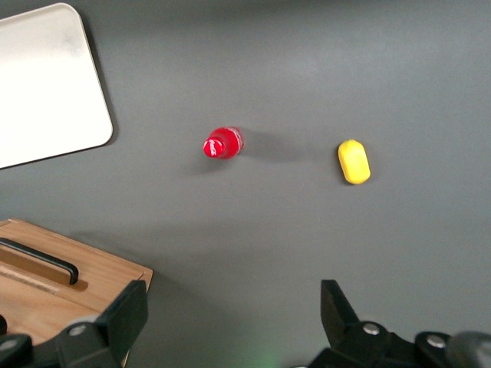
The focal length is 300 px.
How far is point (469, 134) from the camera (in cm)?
53.3
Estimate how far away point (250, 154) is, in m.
0.575
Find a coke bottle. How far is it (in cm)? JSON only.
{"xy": [224, 143], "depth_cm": 40.8}
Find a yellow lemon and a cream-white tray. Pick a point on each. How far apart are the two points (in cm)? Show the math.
Yellow lemon: pixel (354, 162), depth ≈ 51.6 cm
Cream-white tray: pixel (48, 81), depth ≈ 58.1 cm
Offset in the image plane ≈ 60.5 cm
Depth offset = 58.1 − 51.6 = 6.5 cm
Distance = √(offset in the image plane² + depth offset²) = √(60.5² + 6.5²) = 60.8 cm
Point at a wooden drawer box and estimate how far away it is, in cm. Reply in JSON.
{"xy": [53, 277], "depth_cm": 51.1}
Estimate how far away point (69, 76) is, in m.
0.575
